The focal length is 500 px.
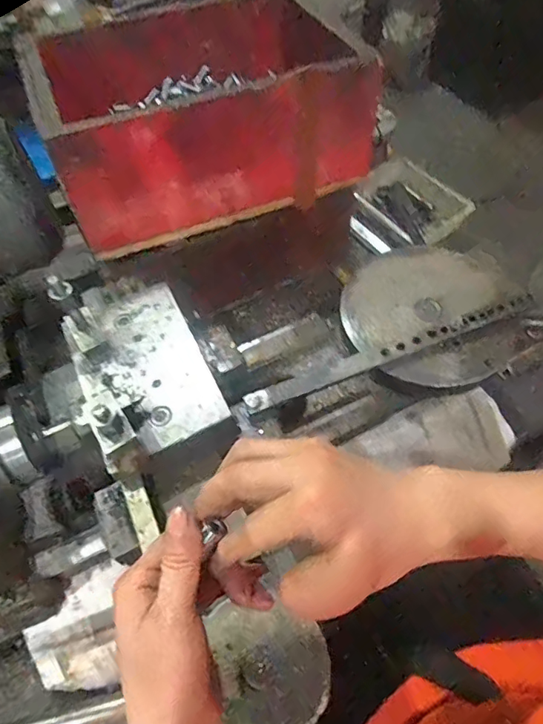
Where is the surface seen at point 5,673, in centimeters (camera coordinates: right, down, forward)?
(-28.3, 33.2, 54.9)

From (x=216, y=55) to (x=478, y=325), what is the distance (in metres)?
0.506

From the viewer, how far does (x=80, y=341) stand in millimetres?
484

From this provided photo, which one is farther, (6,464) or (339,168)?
(339,168)

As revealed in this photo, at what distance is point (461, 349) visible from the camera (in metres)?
0.522

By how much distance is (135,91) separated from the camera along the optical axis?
0.706 metres

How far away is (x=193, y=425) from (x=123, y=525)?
0.377ft

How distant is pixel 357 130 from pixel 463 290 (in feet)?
0.720

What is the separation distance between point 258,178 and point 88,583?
482 mm

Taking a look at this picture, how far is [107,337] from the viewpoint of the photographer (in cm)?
50.0

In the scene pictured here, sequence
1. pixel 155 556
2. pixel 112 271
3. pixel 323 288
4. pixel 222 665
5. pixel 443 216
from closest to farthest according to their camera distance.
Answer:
pixel 155 556
pixel 222 665
pixel 112 271
pixel 323 288
pixel 443 216

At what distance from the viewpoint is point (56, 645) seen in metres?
0.529

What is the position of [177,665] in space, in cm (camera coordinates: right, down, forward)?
(-4.7, 15.1, 25.5)

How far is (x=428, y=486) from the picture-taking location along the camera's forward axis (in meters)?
0.278

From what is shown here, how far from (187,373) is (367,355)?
184mm

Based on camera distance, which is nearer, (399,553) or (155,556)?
(399,553)

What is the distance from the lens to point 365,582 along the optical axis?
0.251m

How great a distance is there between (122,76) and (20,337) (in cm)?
38.3

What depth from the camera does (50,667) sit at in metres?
0.528

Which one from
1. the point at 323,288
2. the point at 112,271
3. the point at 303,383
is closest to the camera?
the point at 303,383

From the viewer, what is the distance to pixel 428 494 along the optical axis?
0.275 m

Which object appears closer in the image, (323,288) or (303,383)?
(303,383)

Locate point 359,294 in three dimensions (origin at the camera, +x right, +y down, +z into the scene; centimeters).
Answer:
(9.9, -7.6, 56.6)
